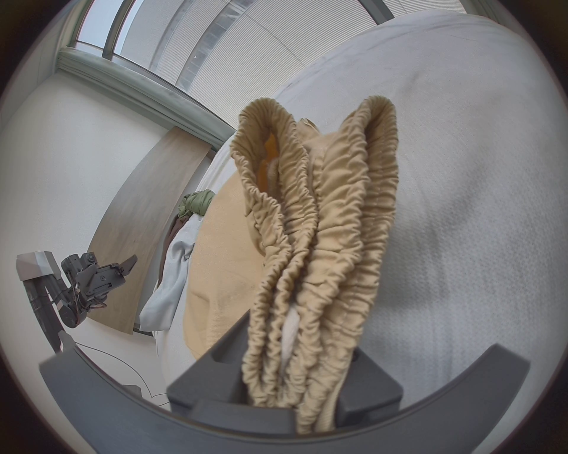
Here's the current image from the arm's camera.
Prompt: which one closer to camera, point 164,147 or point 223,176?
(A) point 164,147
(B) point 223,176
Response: B

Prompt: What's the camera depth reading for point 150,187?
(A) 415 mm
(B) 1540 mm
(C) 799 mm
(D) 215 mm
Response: C

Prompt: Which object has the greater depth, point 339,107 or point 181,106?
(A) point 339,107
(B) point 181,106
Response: B

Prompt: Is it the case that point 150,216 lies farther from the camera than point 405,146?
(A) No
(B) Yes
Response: B

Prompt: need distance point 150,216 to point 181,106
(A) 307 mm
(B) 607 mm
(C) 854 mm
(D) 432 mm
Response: C

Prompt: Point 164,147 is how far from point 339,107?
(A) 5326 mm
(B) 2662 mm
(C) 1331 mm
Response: C

